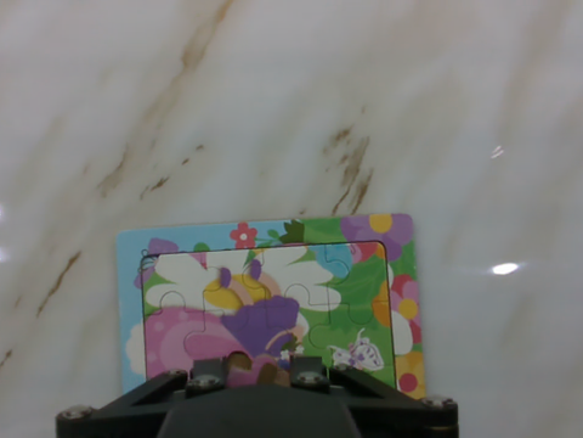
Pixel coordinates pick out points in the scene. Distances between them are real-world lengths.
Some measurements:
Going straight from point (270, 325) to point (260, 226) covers 0.05 meters.
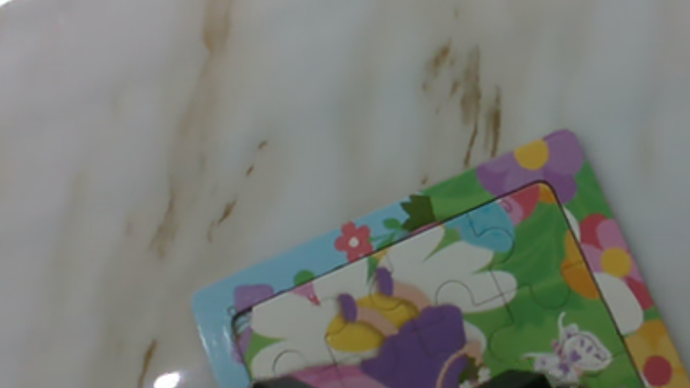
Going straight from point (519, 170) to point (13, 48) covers 0.20 meters.
